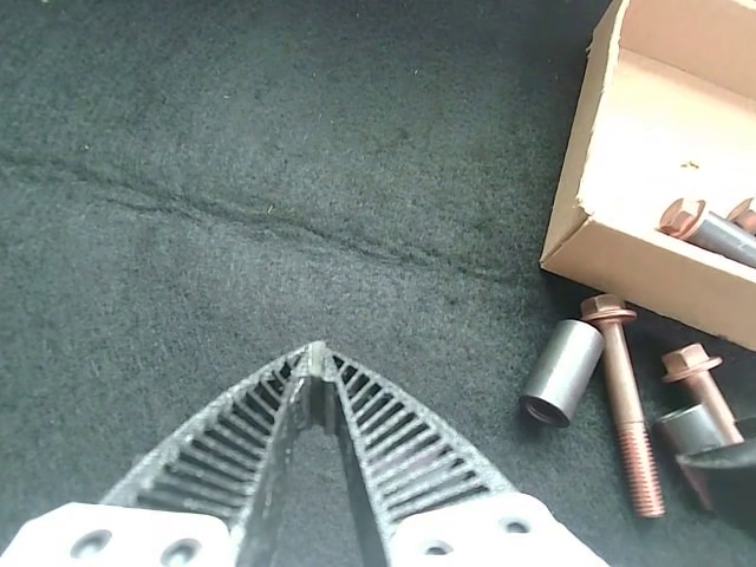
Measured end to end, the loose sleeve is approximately 3.8 centimetres.
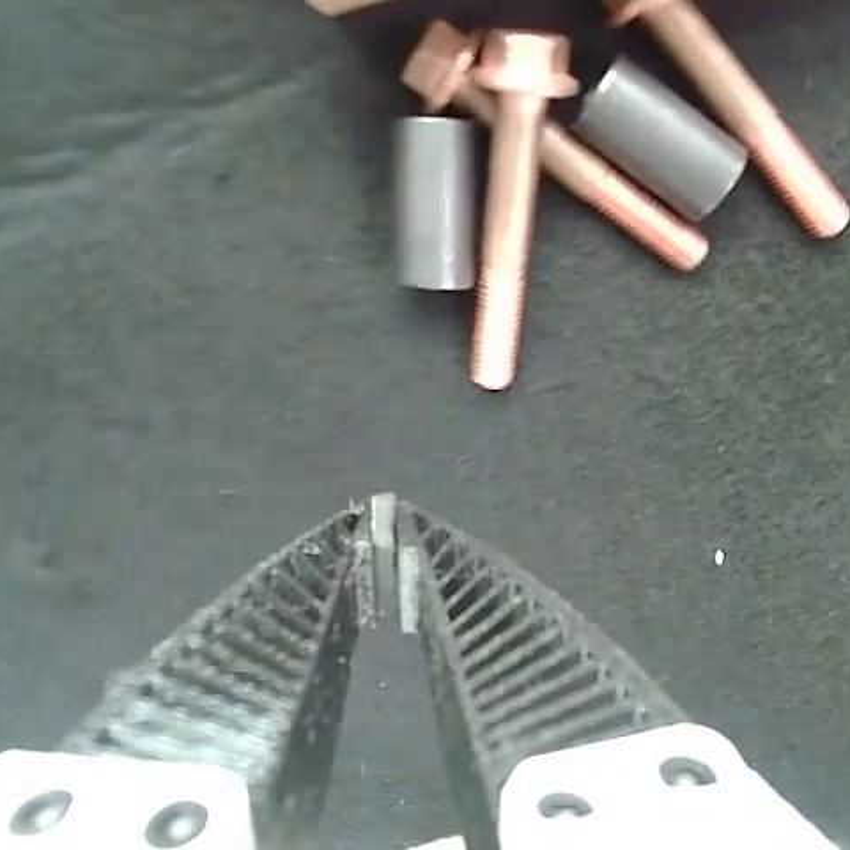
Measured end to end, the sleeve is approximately 3.5 centimetres.
